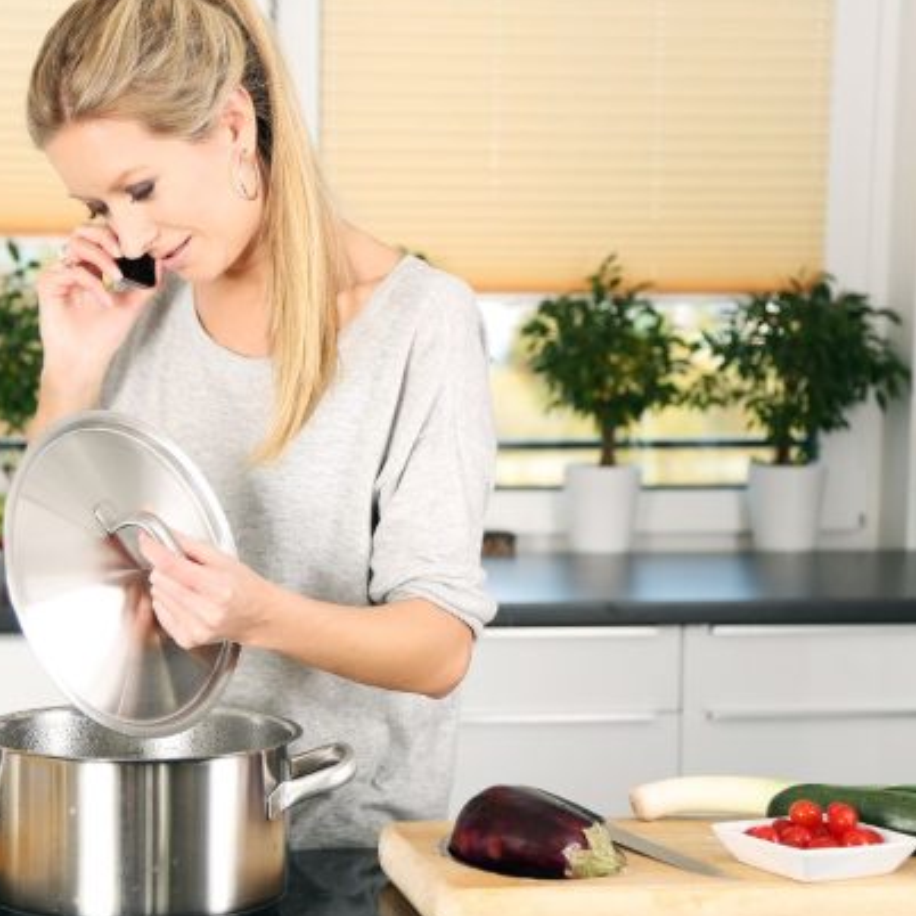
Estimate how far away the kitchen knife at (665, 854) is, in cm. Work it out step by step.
Edge pixels: (604, 826), (725, 875)
Real size parallel to the image plane ~ 10.0 cm
Size in the image = sqrt((725 - 604)**2 + (875 - 826)**2) = 131 px
Focal length ~ 2240 px
Distance from the camera = focal length * real size / size in the image = 2240 * 10.0 / 131 = 171.0 cm
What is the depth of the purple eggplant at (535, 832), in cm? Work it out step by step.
Edge pixels: (450, 832), (624, 857)
Real size parallel to the image plane ~ 13.0 cm
Size in the image = sqrt((624 - 450)**2 + (857 - 832)**2) = 176 px
Distance from the camera = focal length * real size / size in the image = 2240 * 13.0 / 176 = 165.5 cm
